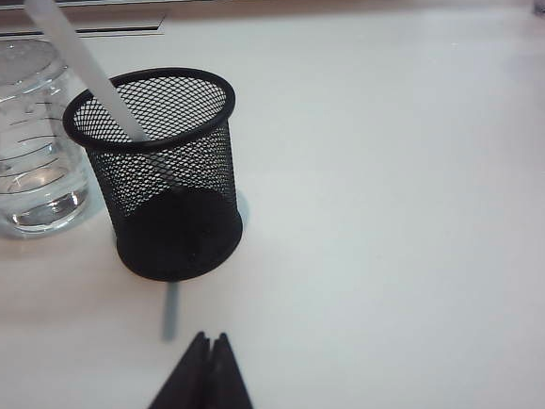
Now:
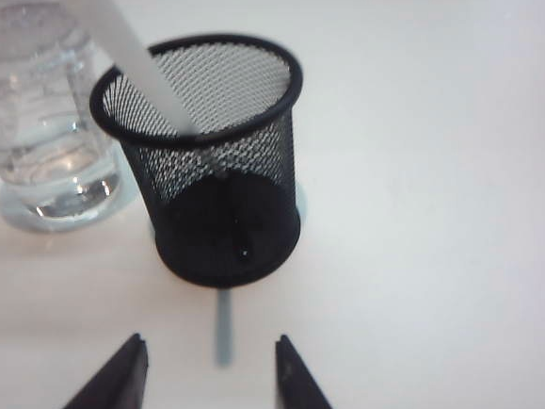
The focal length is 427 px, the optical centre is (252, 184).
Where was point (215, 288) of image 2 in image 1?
[165, 281]
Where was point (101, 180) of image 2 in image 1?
[71, 194]
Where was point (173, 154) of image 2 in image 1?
[127, 157]
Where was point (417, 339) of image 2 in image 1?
[332, 318]
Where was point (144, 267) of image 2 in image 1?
[105, 266]
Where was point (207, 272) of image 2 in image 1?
[159, 268]
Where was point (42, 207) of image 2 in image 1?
[18, 217]
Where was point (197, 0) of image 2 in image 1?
[169, 46]
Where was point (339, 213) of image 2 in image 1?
[277, 221]
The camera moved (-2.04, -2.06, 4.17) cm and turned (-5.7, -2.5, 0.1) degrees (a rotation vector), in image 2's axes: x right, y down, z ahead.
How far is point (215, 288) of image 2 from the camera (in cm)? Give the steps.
In image 1: (165, 281)
Lens distortion: small
With the camera's turn undone = (165, 281) rotated by (5.7, 2.5, -0.1) degrees = (186, 237)
Disparity in y = 237 − 288 = -51 px
Pixels from centre = 237 − 184 = 53 px
Depth = (focal length × move down − pixels from centre × move ahead) ÷ disparity = (427 × (-2.06) − 53 × 4.17) ÷ (-51) = (-879.62 − 221.01) ÷ (-51) = -1100.63 ÷ (-51) = 21.6 cm
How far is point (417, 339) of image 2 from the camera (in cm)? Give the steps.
In image 1: (332, 318)
Lens distortion: small
With the camera's turn undone = (332, 318) rotated by (5.7, 2.5, -0.1) degrees = (349, 273)
Disparity in x = 349 − 417 = -68 px
Pixels from centre = 349 − 252 = 97 px
Depth = (focal length × move right − pixels from centre × move ahead) ÷ disparity = (427 × (-2.04) − 97 × 4.17) ÷ (-68) = (-871.08 − 404.49) ÷ (-68) = -1275.57 ÷ (-68) = 18.8 cm
